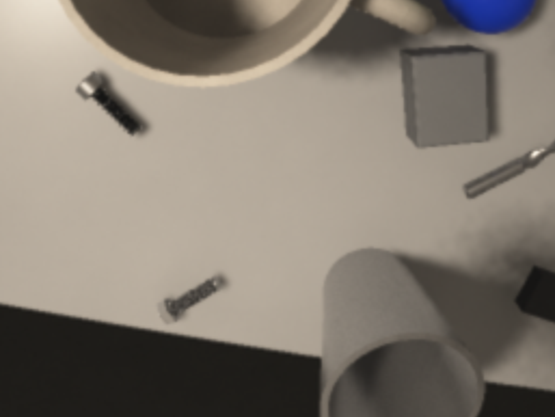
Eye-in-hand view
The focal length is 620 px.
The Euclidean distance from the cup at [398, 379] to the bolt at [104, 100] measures 19.0 centimeters.
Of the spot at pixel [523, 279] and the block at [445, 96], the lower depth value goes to the block at [445, 96].
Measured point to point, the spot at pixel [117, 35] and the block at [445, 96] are 14.3 centimeters apart.
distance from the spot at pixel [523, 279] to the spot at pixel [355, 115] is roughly 13.4 centimeters
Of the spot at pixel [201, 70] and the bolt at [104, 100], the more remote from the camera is the bolt at [104, 100].
